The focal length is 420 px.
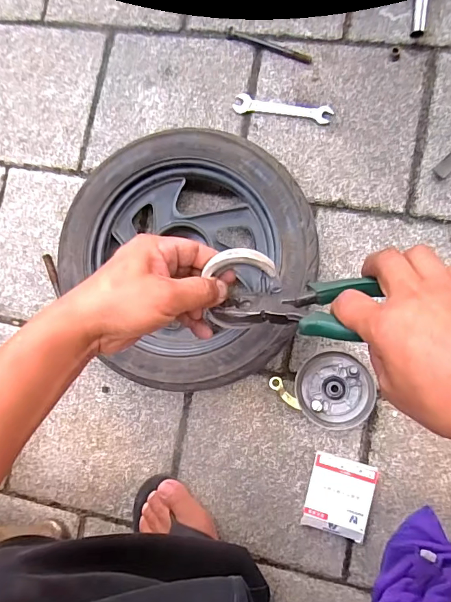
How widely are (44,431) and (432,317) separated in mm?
571

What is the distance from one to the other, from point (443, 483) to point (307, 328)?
0.370m

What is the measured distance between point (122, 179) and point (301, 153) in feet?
0.847

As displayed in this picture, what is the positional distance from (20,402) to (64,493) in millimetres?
388

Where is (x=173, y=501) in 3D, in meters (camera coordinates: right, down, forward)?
(-0.069, 0.269, 0.557)

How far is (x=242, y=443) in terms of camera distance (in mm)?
583

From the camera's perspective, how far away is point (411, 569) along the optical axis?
51.9 cm

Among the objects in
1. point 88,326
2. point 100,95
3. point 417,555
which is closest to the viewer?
point 88,326

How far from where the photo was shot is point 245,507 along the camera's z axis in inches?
22.59

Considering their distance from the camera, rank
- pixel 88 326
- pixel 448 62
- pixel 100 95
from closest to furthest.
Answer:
1. pixel 88 326
2. pixel 448 62
3. pixel 100 95

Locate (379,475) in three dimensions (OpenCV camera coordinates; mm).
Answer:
(205, 232, 553)

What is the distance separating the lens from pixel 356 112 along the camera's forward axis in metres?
0.593

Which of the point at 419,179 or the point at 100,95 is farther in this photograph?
the point at 100,95

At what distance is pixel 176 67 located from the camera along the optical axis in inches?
25.29

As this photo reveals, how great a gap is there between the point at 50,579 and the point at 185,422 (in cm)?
35.0

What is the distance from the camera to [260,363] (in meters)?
0.528

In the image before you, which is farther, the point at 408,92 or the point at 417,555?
the point at 408,92

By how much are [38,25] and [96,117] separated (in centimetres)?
19.5

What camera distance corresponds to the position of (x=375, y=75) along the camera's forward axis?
0.592 metres

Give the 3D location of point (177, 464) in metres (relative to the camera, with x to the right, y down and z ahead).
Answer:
(-0.069, 0.233, 0.593)

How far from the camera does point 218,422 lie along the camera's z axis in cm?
59.1

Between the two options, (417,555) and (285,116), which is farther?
(285,116)

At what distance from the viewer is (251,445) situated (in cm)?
58.1
